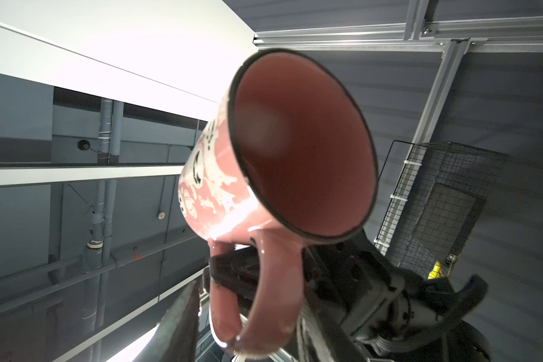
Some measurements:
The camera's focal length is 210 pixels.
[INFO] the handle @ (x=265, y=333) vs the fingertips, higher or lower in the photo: Lower.
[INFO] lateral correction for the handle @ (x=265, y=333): Right: 7 millimeters.
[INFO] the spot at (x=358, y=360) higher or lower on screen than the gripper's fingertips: Lower.
